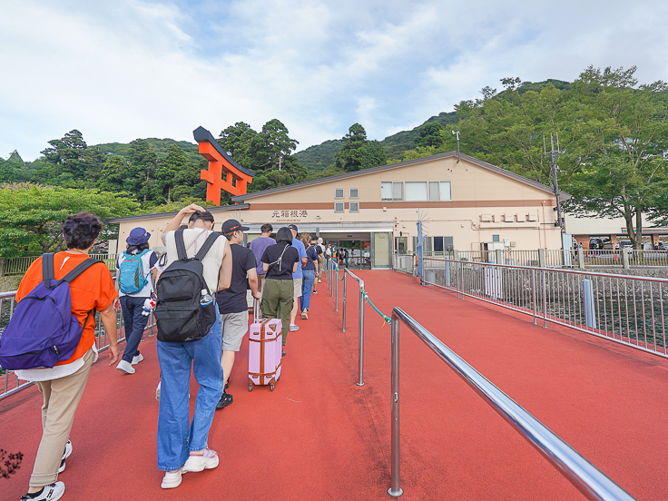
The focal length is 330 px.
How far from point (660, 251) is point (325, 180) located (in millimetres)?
20204

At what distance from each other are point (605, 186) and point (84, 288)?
31.2 meters

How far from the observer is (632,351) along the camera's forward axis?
4.32 metres

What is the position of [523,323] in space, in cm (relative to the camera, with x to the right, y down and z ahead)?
(383, 147, 619)

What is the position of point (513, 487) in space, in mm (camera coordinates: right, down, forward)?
(1144, 1505, 1960)

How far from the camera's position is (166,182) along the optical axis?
46.9 meters

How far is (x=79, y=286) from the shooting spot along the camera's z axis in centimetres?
223

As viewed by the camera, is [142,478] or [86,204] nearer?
[142,478]

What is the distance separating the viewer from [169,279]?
2223 millimetres

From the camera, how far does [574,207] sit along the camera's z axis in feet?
88.4

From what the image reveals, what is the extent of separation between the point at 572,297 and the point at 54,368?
605 centimetres

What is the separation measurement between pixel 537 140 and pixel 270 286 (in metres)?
31.8

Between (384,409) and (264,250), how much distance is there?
8.80ft

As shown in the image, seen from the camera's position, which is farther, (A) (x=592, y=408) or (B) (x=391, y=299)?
(B) (x=391, y=299)

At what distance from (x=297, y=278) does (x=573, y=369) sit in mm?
4328

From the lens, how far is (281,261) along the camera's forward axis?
4.72m

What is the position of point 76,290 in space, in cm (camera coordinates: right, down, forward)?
(-153, 24, 223)

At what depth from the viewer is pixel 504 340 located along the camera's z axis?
5.10 meters

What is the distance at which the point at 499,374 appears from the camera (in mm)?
3751

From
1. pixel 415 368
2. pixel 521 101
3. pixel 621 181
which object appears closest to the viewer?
pixel 415 368

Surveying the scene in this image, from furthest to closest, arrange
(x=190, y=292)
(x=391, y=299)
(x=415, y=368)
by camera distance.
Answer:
(x=391, y=299)
(x=415, y=368)
(x=190, y=292)

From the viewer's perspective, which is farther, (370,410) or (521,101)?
(521,101)

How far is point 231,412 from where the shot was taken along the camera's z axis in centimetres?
328
